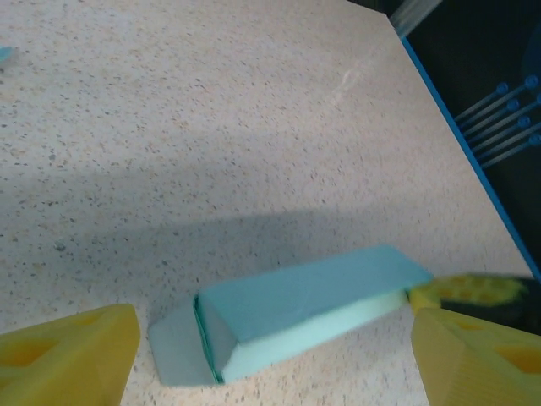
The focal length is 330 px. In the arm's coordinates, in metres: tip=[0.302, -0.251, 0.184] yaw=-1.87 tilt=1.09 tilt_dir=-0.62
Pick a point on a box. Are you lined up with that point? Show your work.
Box: at (313, 292)
Where the gripper would land, going straight down: (146, 363)
Error right in the picture ≈ 0.056 m
Error up in the picture ≈ 0.030 m
Picture right, in the arm's axes = (cos(yaw), sin(yaw)) = (cos(-1.87), sin(-1.87)) = (-0.295, -0.956)
Picture up, in the arm's axes = (-sin(yaw), cos(yaw)) = (0.956, -0.295)
Move = error right · picture right + error up · picture up = 0.056 · (-0.295, -0.956) + 0.030 · (0.956, -0.295) = (0.012, -0.062) m
New position = tip + move = (0.302, -0.251) + (0.012, -0.062) = (0.314, -0.313) m
Length of the move = √(0.012² + (-0.062)²) = 0.063 m
Lined up (within 0.02 m)? 0.063 ≥ 0.02, so no
